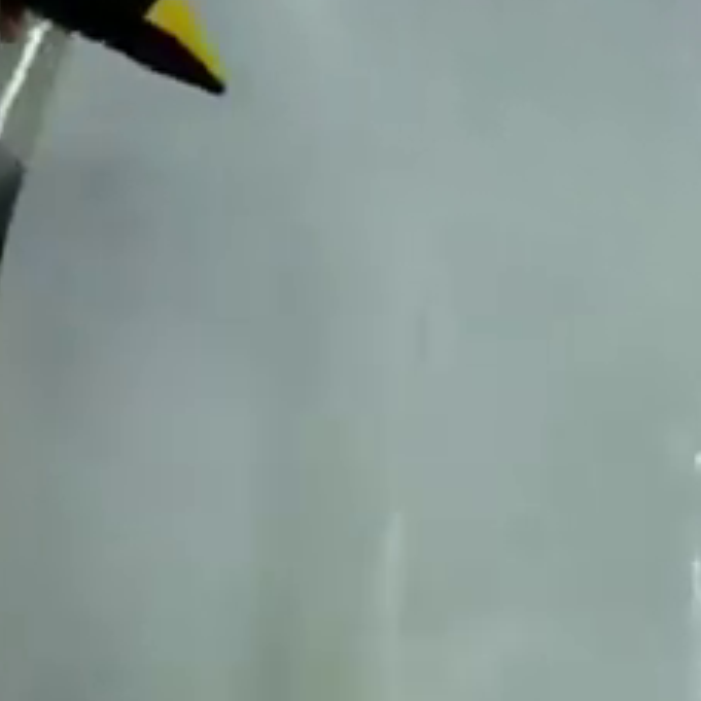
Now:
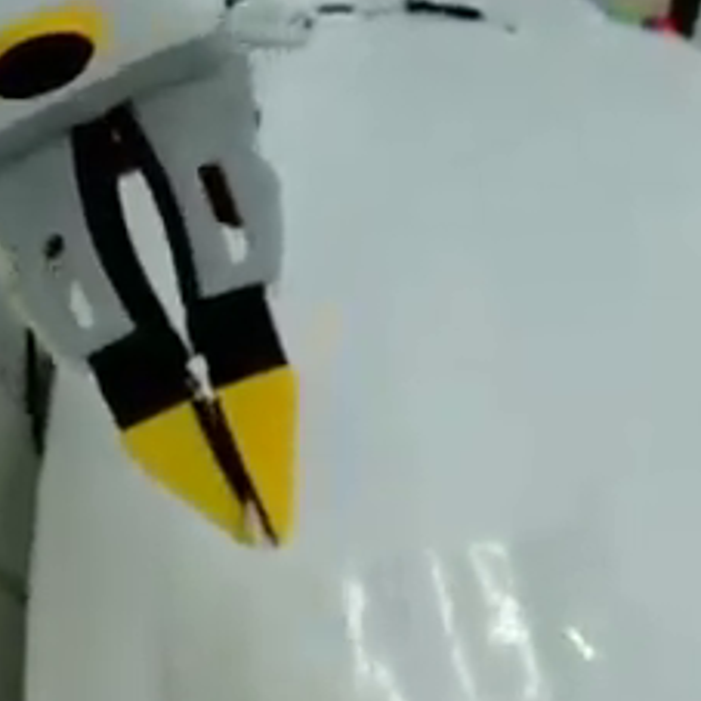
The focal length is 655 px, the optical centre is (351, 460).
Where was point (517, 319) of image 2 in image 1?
[527, 149]
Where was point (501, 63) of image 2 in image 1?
out of view
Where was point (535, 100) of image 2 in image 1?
out of view
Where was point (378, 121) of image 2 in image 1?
out of view
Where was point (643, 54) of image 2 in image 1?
out of view
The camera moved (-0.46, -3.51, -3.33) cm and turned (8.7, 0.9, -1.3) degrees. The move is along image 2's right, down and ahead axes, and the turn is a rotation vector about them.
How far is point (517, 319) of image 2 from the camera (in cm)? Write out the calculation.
Match in image 1: (527, 149)
Lens distortion: too large to triangulate
Estimated depth ≈ 39.0 cm
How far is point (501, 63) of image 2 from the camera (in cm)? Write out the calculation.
Match in image 1: out of view, so can't triangulate
Estimated depth ≈ 74.8 cm
